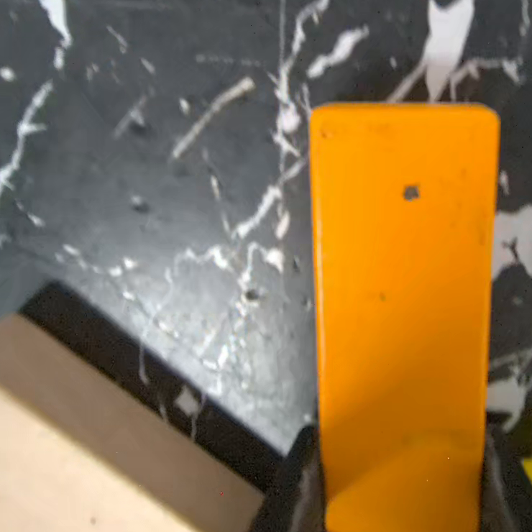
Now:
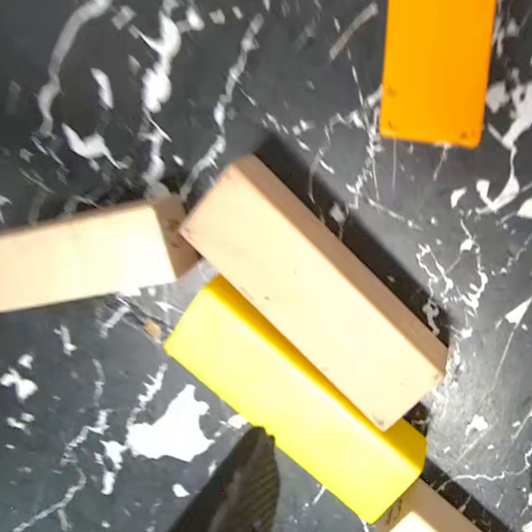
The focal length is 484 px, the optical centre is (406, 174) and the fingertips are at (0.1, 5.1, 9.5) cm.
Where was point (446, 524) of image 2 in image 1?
out of view
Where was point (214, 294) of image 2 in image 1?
out of view
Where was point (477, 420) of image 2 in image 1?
out of view
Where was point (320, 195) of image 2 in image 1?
[160, 376]
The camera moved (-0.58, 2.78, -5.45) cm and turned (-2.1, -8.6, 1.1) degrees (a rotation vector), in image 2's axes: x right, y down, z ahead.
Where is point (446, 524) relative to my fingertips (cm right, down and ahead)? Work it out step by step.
Match in image 1: out of view, so can't triangulate
Estimated depth ≈ 16.8 cm
Right of the camera ≈ 1.4 cm
Down from the camera ≈ 11.4 cm
Offset = (right, down, depth) − fingertips = (1.4, 11.4, 16.8) − (0.1, 5.1, 9.5) = (1.3, 6.3, 7.3) cm
Is that point where the fingertips would close? no
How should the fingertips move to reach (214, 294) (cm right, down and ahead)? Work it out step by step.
Match in image 1: out of view, so can't triangulate
Estimated depth ≈ 15.2 cm
Right of the camera ≈ -6.0 cm
Down from the camera ≈ 3.5 cm
Offset = (right, down, depth) − fingertips = (-6.0, 3.5, 15.2) − (0.1, 5.1, 9.5) = (-6.1, -1.6, 5.7) cm
Is that point where the fingertips would close? no
